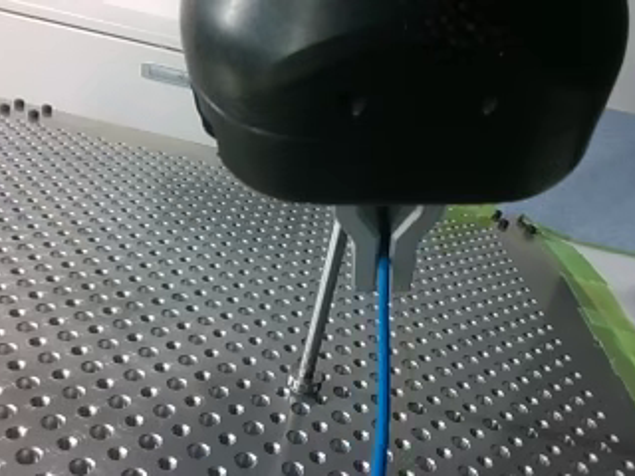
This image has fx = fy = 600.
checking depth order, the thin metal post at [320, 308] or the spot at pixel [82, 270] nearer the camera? The thin metal post at [320, 308] is nearer the lens.
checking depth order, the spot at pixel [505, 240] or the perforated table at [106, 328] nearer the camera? The perforated table at [106, 328] is nearer the lens.
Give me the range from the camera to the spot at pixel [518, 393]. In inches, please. Its depth is about 13.4 inches.
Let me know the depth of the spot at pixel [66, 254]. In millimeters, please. 379 millimeters or so.
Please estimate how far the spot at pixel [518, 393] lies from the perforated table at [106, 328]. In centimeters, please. About 23.1 centimeters, straight-line.
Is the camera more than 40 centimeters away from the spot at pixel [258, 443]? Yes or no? No.
